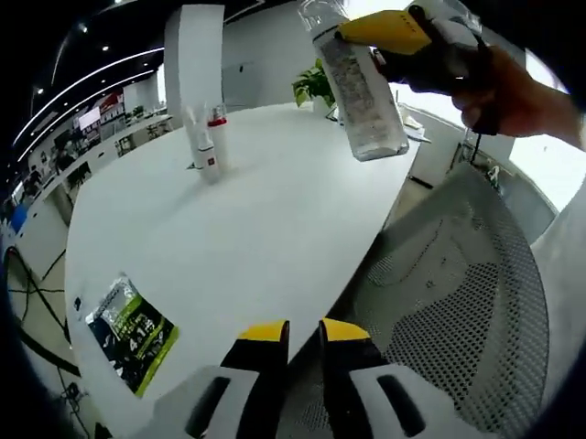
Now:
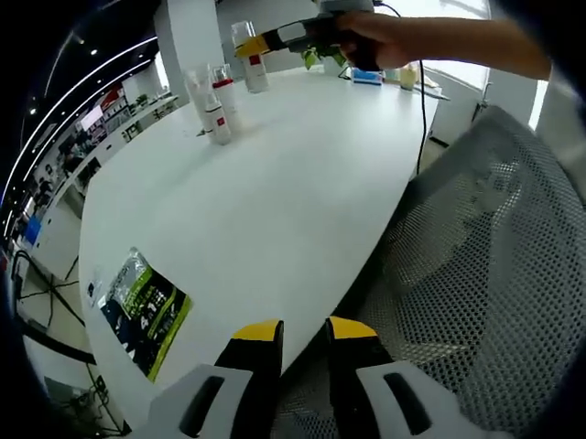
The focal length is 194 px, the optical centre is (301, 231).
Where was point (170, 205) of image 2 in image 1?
[160, 237]
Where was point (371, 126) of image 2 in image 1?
[351, 174]
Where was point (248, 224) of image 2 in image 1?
[232, 266]
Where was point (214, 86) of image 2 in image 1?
[209, 125]
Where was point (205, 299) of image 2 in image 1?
[192, 330]
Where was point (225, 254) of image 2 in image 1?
[211, 292]
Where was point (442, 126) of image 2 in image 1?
[425, 166]
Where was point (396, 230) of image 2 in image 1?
[366, 277]
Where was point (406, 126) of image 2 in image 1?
[385, 173]
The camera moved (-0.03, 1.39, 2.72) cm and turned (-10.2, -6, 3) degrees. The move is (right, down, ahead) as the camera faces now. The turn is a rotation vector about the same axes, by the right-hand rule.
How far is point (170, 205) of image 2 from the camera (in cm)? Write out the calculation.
In image 1: (160, 237)
Lens distortion: too large to triangulate
Depth by eye ~ 24.5 cm
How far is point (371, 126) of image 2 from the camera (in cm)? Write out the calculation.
In image 1: (351, 174)
Lens distortion: too large to triangulate
Depth by eye ~ 34.6 cm
